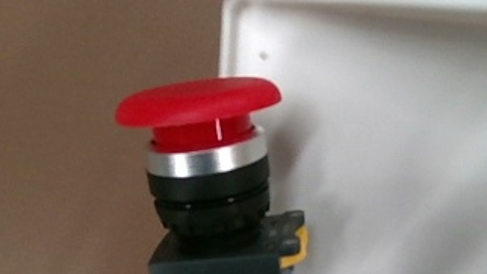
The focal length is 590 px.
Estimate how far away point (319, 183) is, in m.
0.242
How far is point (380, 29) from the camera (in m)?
0.220
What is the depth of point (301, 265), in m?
0.255
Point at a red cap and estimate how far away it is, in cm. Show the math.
Pixel: (192, 115)
Opposite edges: (126, 126), (274, 103)
Size in the image = sqrt((274 - 126)^2 + (126 - 103)^2) = 150 px
Actual size ≈ 3.8 cm
Distance = focal length * actual size / size in the image = 590 * 3.8 / 150 = 14.9 cm
